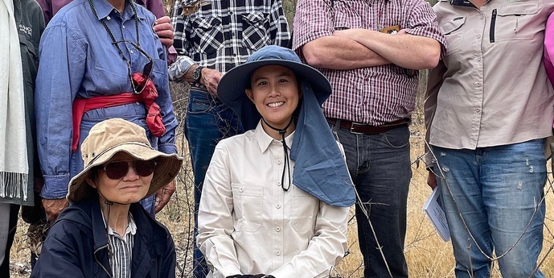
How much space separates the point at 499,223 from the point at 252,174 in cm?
113

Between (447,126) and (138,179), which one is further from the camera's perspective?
(447,126)

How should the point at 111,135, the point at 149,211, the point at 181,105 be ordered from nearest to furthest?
the point at 111,135
the point at 149,211
the point at 181,105

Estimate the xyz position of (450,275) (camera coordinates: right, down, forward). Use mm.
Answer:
(1136, 889, 4945)

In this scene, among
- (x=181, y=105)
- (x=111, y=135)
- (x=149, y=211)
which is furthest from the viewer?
(x=181, y=105)

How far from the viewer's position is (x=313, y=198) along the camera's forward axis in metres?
3.02

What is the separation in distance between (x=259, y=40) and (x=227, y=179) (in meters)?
0.89

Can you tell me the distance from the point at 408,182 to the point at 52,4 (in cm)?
194

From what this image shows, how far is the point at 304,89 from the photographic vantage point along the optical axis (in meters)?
3.07

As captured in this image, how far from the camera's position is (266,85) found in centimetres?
299

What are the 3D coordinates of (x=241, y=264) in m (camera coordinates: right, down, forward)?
(-0.14, 0.50, 2.94)

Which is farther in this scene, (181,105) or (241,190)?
(181,105)

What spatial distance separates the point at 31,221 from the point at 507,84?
7.26ft

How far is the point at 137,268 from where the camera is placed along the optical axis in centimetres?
272

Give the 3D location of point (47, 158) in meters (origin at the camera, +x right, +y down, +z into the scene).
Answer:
(-0.91, 0.08, 2.85)

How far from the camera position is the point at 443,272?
503cm

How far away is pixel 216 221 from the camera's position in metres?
2.96

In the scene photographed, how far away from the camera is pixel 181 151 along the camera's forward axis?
5734 mm

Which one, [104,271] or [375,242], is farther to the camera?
[375,242]

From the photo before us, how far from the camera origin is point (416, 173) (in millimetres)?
8059

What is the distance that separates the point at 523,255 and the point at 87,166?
192cm

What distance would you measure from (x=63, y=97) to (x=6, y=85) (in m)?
0.24

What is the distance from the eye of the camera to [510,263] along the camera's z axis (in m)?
3.27
